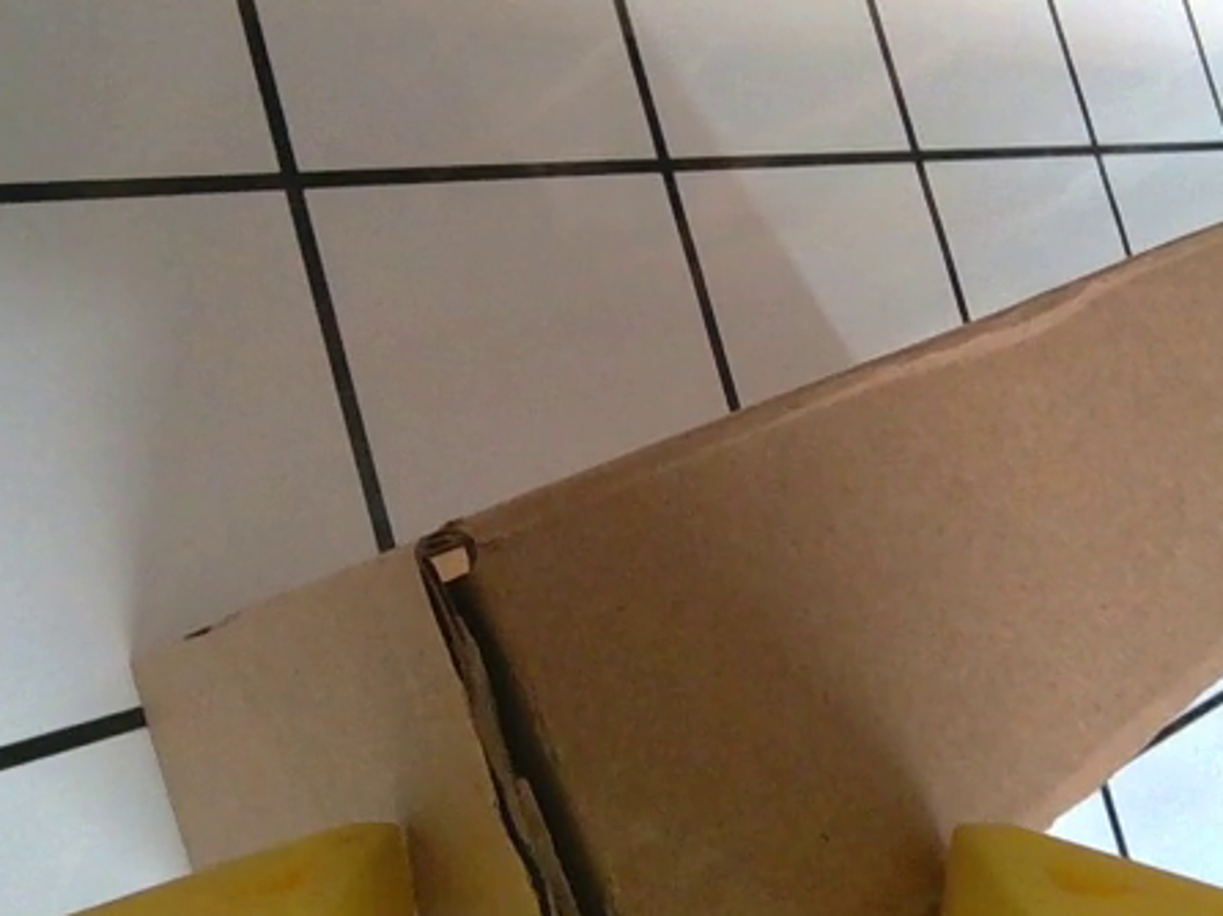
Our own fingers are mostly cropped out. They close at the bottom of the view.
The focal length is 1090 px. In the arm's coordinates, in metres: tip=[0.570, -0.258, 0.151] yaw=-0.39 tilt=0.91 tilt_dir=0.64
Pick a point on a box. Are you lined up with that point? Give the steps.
Box: at (681, 706)
Where the gripper would land if it went straight down: (672, 872)
Error right in the image ≈ -0.008 m
Error up in the image ≈ 0.014 m
Image right, in the arm's axes = (cos(yaw), sin(yaw)) = (cos(-0.39), sin(-0.39)) = (0.925, -0.380)
Image up, in the arm's axes = (-sin(yaw), cos(yaw)) = (0.380, 0.925)
Move = error right * image right + error up * image up = -0.008 * (0.925, -0.380) + 0.014 * (0.380, 0.925) = (-0.002, 0.016) m
Target = tip + move = (0.570, -0.258) + (-0.002, 0.016) = (0.568, -0.242) m
Length of the move = sqrt((-0.002)^2 + 0.016^2) = 0.016 m
Lined up (within 0.02 m)? 0.016 < 0.02, so yes
